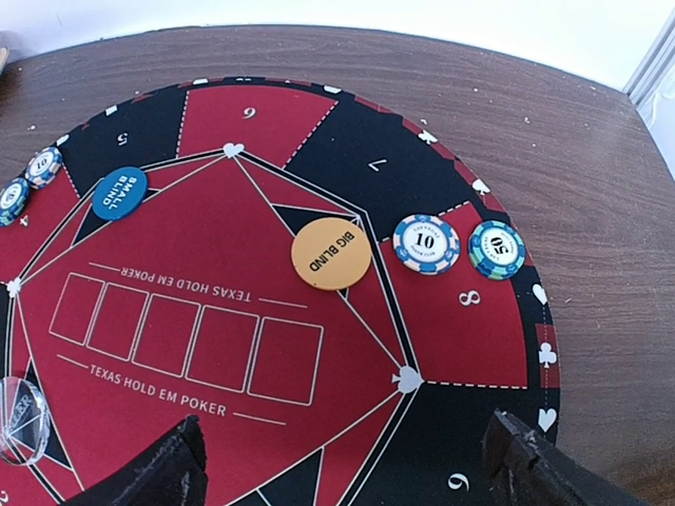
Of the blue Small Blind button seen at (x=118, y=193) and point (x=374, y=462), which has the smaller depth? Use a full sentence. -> Of the blue Small Blind button seen at (x=118, y=193) and point (x=374, y=462), the one in front from the camera's view is point (x=374, y=462).
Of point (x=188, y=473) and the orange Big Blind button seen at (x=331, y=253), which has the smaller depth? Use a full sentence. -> Of point (x=188, y=473) and the orange Big Blind button seen at (x=331, y=253), the one in front from the camera's view is point (x=188, y=473).
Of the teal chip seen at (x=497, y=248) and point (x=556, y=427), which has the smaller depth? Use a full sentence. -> Of the teal chip seen at (x=497, y=248) and point (x=556, y=427), the one in front from the camera's view is point (x=556, y=427).
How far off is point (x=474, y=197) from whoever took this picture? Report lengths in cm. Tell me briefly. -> Looking through the camera, point (x=474, y=197) is about 24.8 cm away.
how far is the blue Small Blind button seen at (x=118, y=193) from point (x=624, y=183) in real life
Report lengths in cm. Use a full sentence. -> The actual distance between point (x=624, y=183) and the blue Small Blind button seen at (x=118, y=193) is close to 45.4 cm.
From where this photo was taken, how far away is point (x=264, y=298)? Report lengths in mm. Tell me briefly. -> The range from the camera to point (x=264, y=298) is 205 mm.
